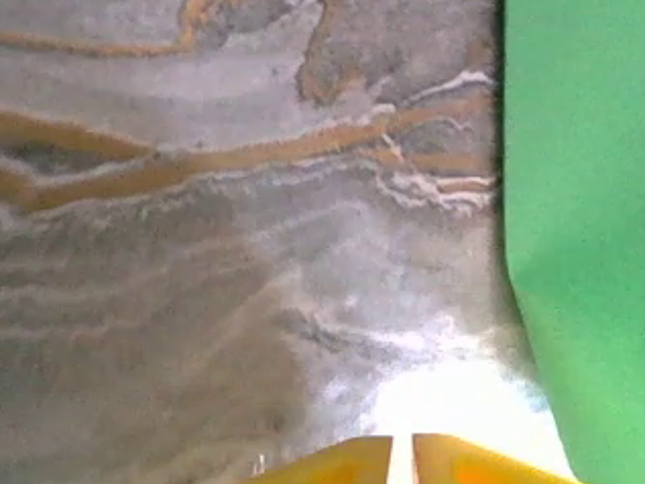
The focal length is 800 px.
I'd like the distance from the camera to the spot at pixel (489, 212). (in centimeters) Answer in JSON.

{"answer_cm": 9.0}

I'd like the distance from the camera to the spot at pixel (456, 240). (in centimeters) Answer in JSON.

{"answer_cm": 8.9}

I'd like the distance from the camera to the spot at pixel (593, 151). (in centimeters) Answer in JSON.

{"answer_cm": 9.3}

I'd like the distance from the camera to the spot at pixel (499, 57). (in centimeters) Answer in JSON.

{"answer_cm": 7.9}

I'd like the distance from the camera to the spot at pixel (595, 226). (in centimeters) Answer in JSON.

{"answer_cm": 9.8}

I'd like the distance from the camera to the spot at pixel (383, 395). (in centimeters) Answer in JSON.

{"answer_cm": 9.4}

